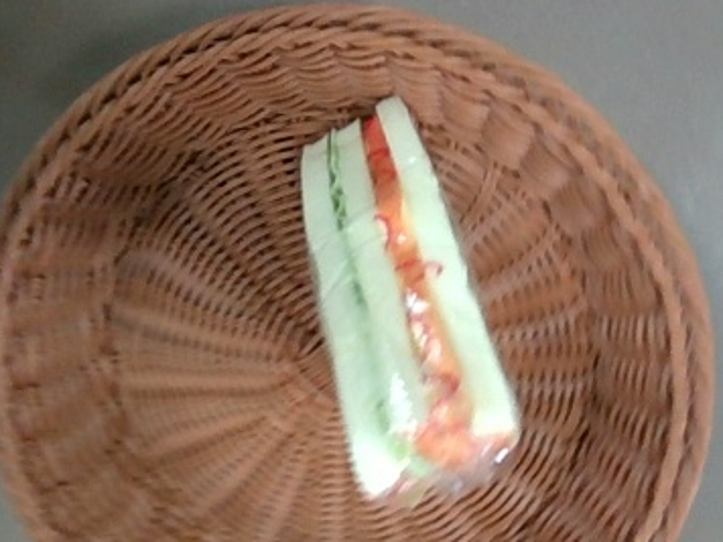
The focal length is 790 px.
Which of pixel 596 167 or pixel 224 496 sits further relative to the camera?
pixel 224 496

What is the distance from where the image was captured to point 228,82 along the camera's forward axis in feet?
1.002

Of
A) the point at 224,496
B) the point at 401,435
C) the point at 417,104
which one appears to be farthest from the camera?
the point at 224,496

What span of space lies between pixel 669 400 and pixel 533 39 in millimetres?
156

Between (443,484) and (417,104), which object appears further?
(417,104)

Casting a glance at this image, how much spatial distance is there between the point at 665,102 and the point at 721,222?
0.186 ft

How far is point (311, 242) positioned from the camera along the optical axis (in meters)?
0.285

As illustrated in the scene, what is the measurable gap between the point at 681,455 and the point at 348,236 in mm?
152

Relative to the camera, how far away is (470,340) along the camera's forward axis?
0.239m

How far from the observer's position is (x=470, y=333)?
24.0 cm

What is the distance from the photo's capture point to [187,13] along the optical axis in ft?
1.125

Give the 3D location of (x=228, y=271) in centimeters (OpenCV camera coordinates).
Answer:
(-5.7, 0.0, 34.7)

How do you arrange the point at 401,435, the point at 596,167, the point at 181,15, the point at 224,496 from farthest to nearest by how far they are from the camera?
the point at 224,496
the point at 181,15
the point at 596,167
the point at 401,435

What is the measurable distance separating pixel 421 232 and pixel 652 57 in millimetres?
137

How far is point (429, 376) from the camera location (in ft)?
0.764

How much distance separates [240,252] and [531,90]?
0.143 m

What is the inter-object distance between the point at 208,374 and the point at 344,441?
6.8 centimetres

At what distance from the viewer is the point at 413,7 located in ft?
1.076

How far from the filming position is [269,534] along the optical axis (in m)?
0.372

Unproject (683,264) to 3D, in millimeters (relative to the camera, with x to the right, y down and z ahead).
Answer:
(116, -2, 277)

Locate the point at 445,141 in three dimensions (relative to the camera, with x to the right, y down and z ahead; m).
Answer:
(0.035, -0.054, 0.325)

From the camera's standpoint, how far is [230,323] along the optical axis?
35.2 centimetres

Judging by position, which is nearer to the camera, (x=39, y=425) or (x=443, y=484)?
(x=443, y=484)
